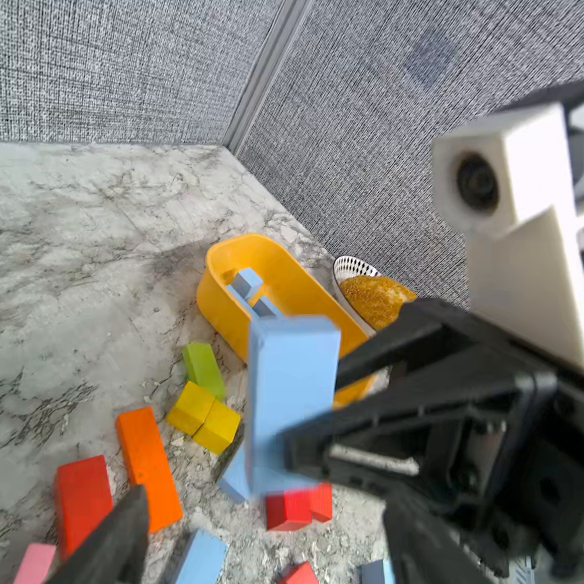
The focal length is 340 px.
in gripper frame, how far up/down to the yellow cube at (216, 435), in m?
It's 0.139m down.

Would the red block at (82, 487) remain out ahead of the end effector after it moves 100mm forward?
No.

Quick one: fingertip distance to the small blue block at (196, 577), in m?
My estimate: 0.193m.

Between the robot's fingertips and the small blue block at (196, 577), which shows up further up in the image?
In the image, the robot's fingertips appear further up.

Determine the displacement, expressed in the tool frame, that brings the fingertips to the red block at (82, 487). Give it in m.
It's 0.117m left, 0.109m down and 0.084m forward.

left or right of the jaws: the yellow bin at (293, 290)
From what I can see, right.

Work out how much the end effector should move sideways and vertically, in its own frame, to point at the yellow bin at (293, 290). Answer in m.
You'd move 0.046m right and 0.114m down.

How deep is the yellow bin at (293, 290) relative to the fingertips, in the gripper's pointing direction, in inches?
15.2in forward.

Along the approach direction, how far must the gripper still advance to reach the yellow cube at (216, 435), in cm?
15.4cm forward.

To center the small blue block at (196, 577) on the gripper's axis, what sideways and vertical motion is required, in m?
It's 0.046m left and 0.175m down.

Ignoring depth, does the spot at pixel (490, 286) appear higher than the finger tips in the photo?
Yes.

